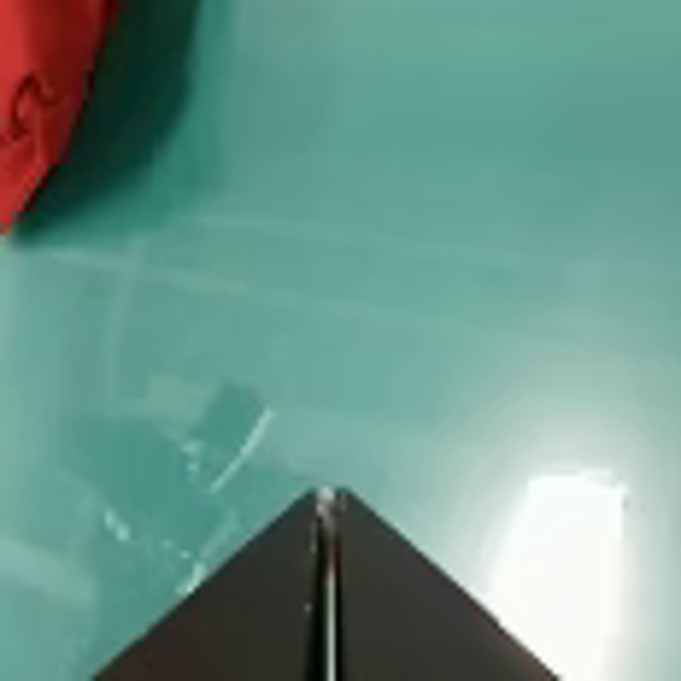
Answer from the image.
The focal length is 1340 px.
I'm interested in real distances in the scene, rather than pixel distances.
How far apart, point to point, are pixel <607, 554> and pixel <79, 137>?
Around 316 mm.

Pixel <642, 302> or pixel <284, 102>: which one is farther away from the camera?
Pixel <284, 102>.

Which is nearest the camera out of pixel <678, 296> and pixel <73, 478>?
Pixel <678, 296>.

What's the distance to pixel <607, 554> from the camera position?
Around 468 mm.

